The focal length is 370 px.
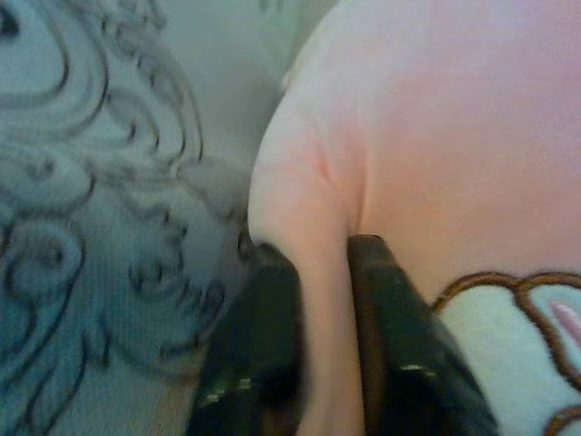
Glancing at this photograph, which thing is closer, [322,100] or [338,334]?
[338,334]

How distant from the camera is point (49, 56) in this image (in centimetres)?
9.3

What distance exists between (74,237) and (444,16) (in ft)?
0.383

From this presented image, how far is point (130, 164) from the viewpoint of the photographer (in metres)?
0.101

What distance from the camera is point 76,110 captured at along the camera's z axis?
0.307 ft

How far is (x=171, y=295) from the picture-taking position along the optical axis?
9.2 centimetres

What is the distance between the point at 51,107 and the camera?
0.288 feet

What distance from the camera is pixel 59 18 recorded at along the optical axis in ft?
0.334

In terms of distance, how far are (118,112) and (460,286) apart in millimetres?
102

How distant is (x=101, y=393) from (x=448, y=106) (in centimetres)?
11.1

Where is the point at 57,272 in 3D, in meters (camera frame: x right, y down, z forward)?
(-0.048, 0.011, 0.076)

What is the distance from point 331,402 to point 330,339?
10mm

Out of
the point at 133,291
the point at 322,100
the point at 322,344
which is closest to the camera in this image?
the point at 322,344

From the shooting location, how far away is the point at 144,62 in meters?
0.126

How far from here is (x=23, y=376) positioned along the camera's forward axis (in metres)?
0.068

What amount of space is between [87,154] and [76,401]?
0.184ft

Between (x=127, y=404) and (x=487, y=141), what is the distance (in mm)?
107

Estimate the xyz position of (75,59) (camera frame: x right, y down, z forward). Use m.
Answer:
(-0.059, -0.043, 0.100)

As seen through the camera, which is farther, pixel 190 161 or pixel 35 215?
pixel 190 161

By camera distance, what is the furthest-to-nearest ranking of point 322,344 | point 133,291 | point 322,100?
point 322,100, point 133,291, point 322,344

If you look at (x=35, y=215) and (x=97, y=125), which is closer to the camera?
(x=35, y=215)

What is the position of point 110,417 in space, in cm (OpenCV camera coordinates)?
(-3.7, 4.0, 7.5)

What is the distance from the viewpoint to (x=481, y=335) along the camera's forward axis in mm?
79
